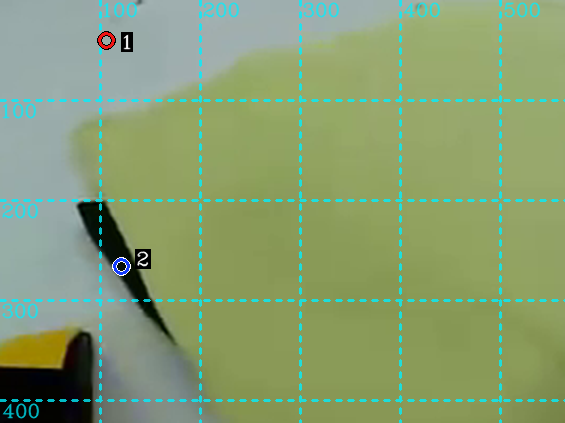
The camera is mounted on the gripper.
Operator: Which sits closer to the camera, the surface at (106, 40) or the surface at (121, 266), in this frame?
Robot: the surface at (121, 266)
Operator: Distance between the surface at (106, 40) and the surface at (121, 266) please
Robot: 0.217 m
